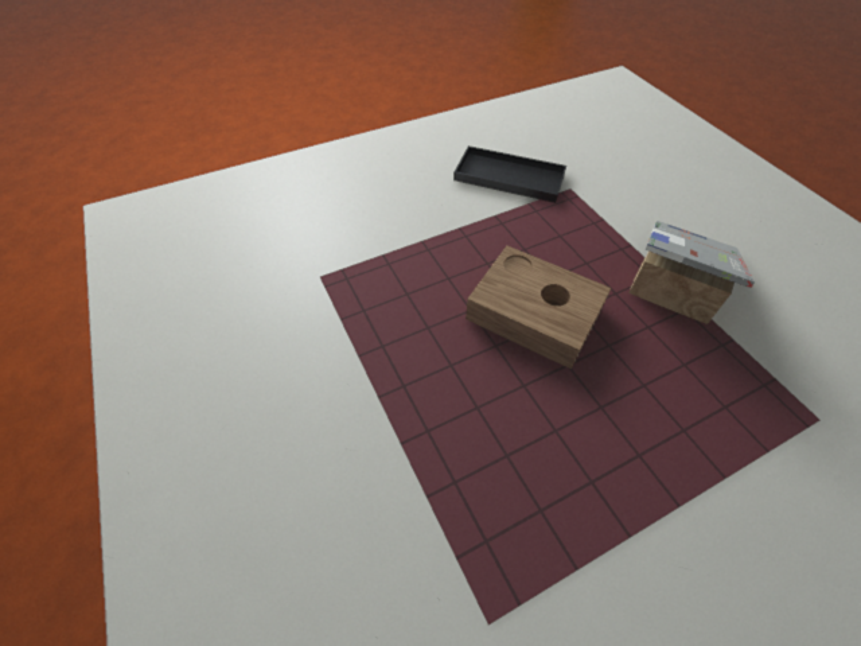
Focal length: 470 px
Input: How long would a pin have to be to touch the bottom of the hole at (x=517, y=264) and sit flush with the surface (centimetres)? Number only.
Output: 0.4
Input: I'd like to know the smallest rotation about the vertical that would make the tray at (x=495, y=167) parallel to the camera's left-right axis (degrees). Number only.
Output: 20
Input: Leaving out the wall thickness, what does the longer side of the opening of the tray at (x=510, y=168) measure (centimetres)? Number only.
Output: 15.2
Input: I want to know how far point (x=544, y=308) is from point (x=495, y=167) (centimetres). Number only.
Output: 31.2
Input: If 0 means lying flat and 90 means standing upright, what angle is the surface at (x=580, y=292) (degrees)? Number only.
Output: 0
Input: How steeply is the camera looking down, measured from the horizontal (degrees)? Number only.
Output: 53
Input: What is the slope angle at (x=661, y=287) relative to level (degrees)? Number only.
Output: 90
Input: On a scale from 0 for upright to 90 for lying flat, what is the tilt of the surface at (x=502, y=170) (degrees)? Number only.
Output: 90
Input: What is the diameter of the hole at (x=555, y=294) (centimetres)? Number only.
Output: 3.3
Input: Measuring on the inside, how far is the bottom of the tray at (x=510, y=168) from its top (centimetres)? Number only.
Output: 1.2
